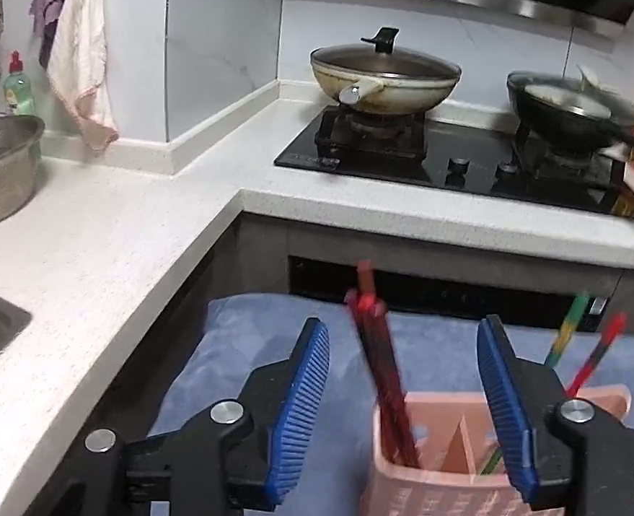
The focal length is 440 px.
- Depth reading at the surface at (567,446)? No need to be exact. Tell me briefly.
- Approximately 7 cm.
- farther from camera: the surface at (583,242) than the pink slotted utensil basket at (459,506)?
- yes
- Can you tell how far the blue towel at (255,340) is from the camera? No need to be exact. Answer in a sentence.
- I'd say 51 cm.
